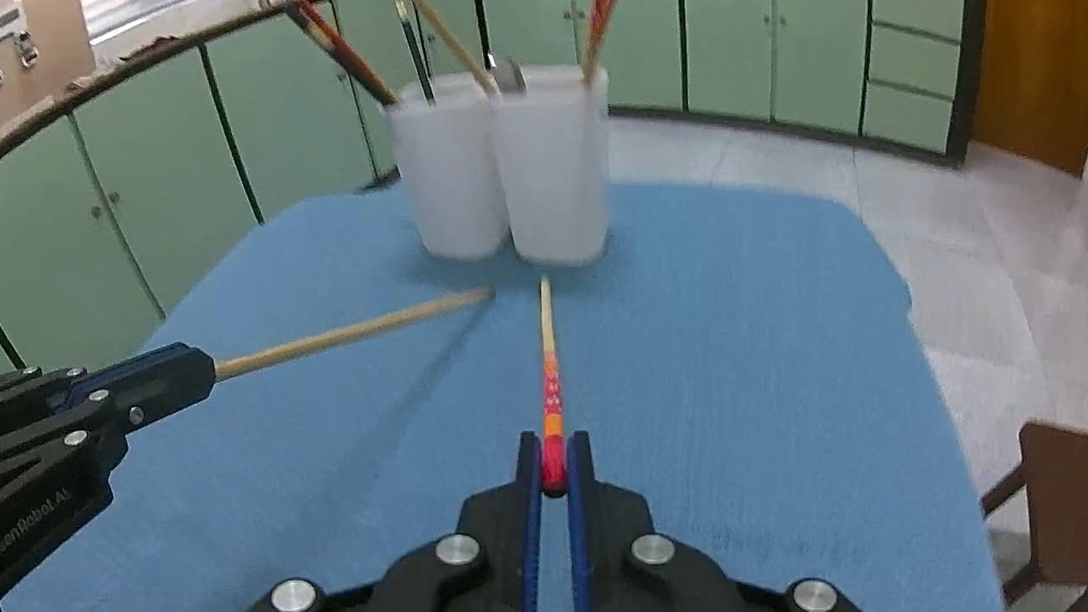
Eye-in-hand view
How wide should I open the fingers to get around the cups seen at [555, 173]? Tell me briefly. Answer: The physical width of the cups seen at [555, 173] comes out to 0.073 meters.
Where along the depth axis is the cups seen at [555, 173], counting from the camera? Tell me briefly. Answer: Measured from the camera, the cups seen at [555, 173] is 0.318 meters away.
